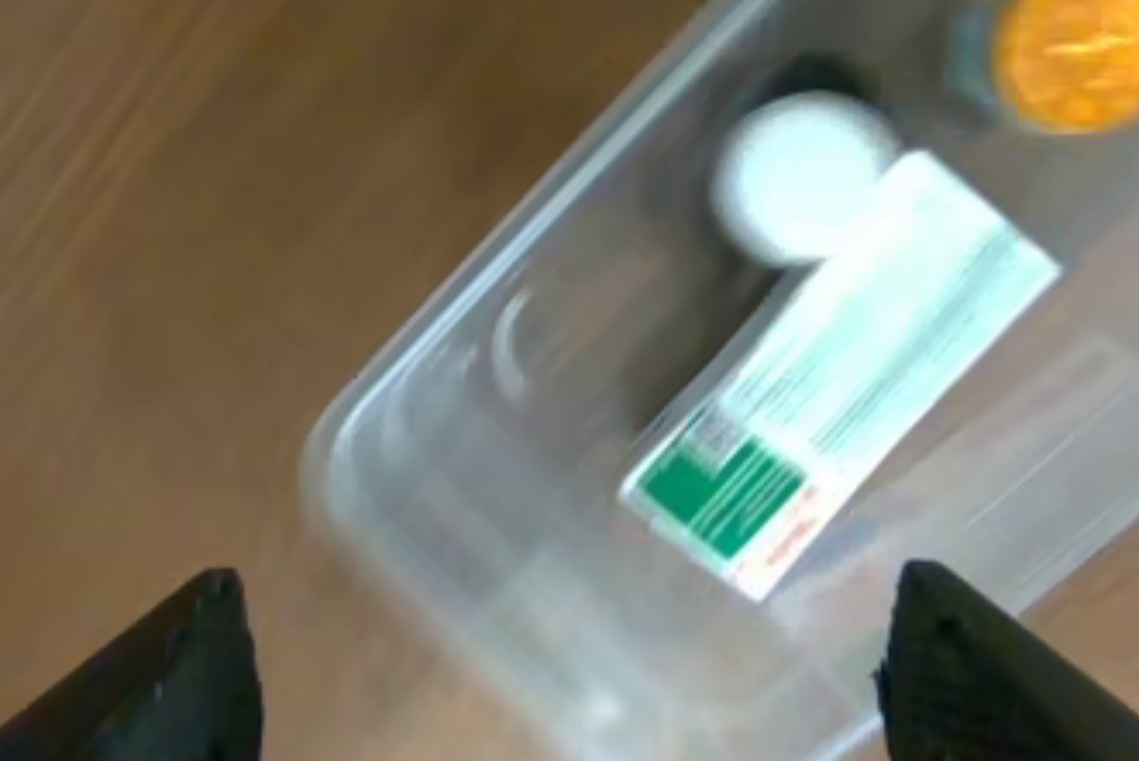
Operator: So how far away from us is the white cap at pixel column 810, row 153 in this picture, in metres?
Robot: 0.206 metres
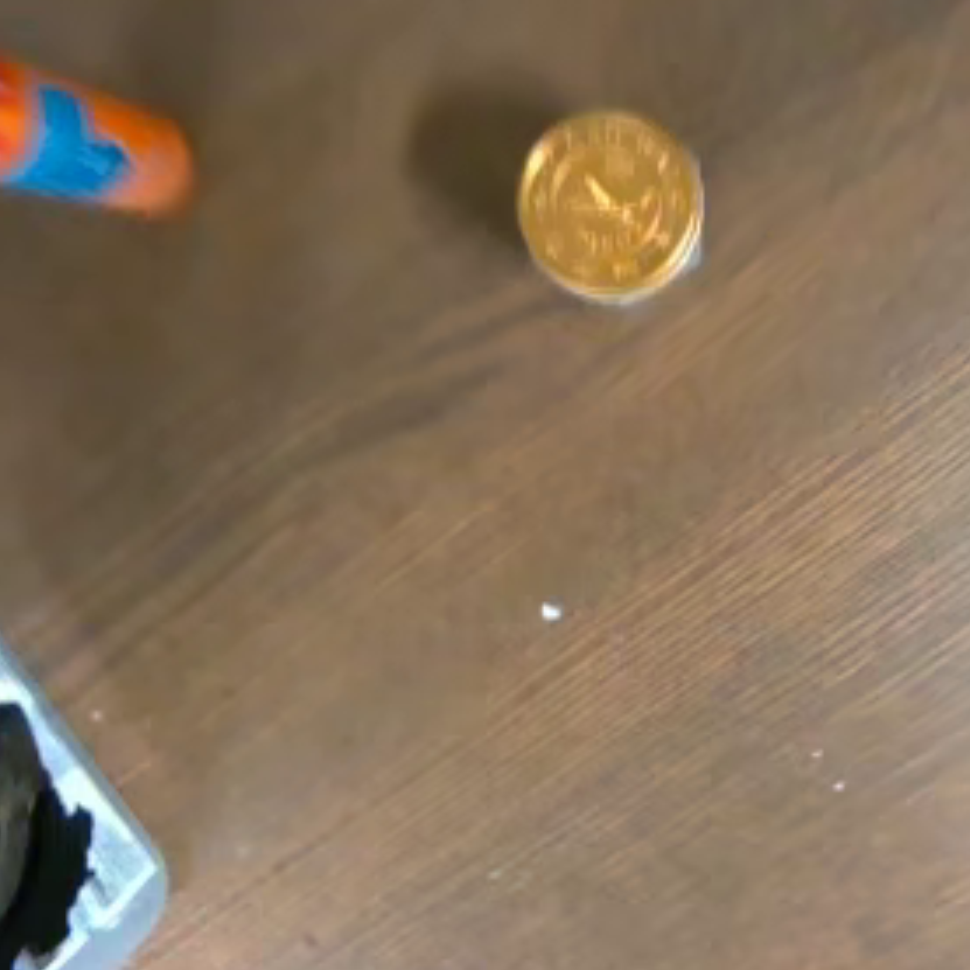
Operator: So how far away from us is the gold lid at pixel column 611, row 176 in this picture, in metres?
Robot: 0.243 metres
